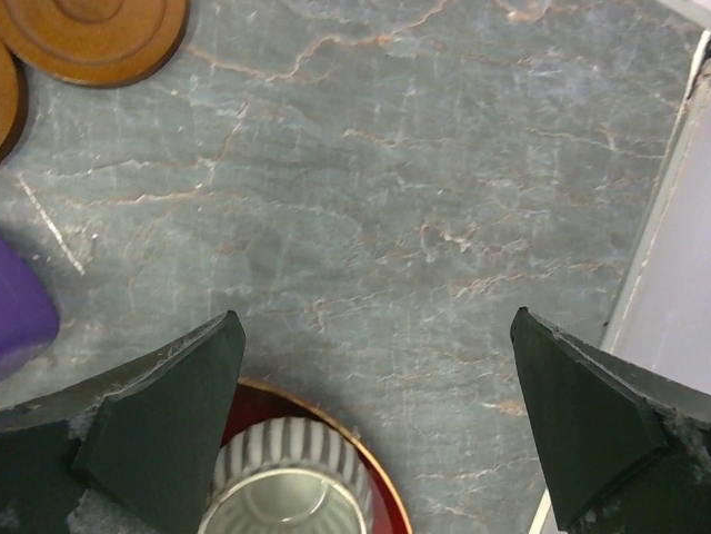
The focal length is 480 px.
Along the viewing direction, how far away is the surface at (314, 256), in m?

I'd estimate 0.318 m.

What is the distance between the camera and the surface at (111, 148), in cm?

30.0 cm, roughly.

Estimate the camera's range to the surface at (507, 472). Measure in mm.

Roughly 342 mm.

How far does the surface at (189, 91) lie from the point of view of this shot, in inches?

The depth is 12.0 in.

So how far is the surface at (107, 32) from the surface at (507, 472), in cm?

Best guess: 38.8 cm.

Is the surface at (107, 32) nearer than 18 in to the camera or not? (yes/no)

Yes

